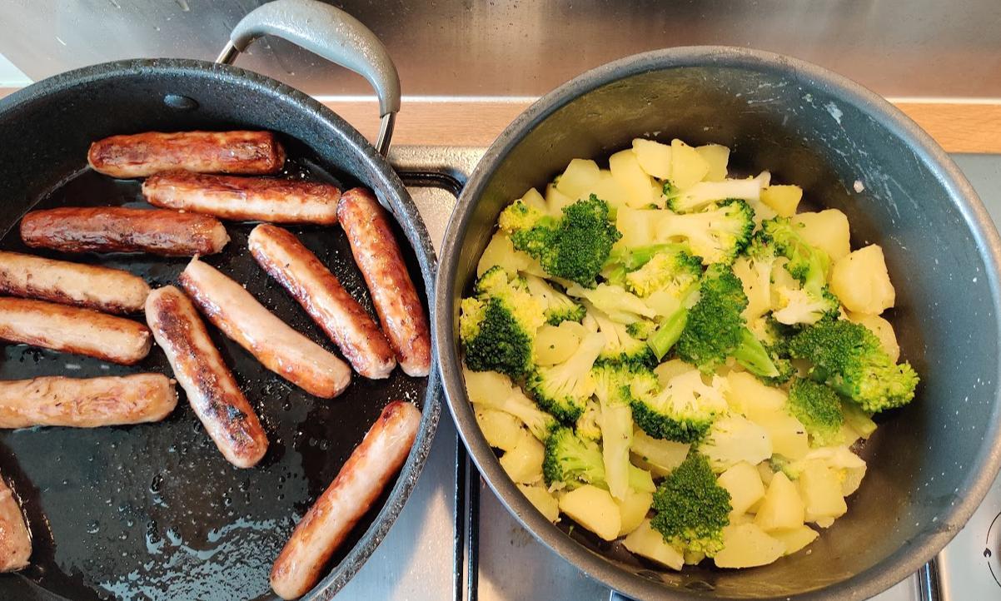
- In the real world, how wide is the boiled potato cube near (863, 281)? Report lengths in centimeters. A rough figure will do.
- about 3cm
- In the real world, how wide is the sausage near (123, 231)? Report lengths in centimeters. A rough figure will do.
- about 2cm
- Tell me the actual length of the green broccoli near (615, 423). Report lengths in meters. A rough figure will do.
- about 0.06m
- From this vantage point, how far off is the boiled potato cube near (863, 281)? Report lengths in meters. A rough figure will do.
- about 0.40m
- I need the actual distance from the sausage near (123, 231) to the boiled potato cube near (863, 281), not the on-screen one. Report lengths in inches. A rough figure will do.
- about 14in
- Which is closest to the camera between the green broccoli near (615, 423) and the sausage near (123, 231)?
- the green broccoli
